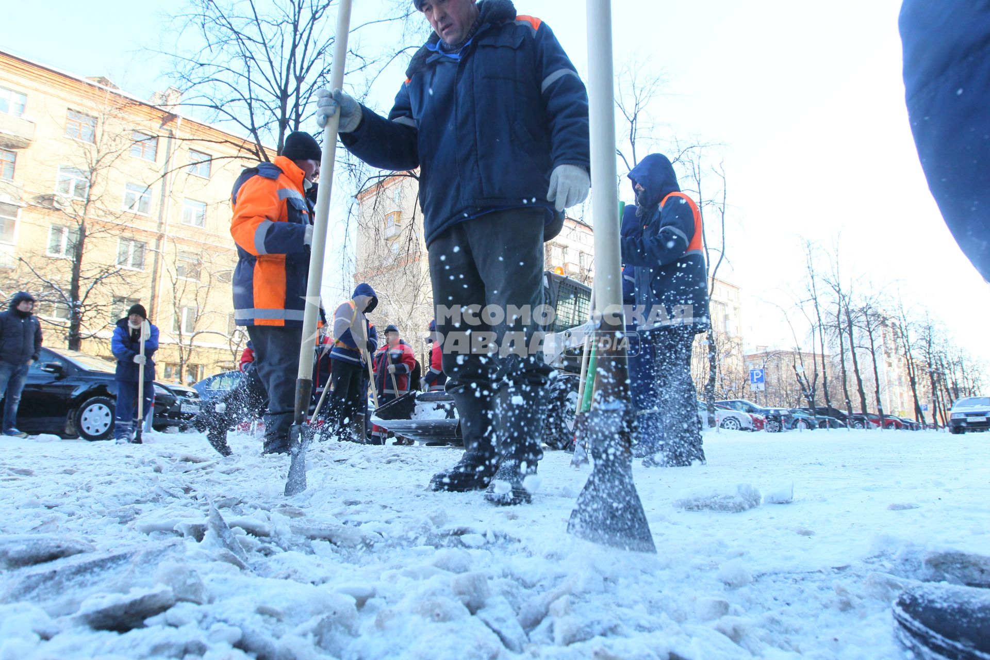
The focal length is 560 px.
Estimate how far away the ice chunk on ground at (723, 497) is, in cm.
171.7
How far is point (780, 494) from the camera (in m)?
1.792
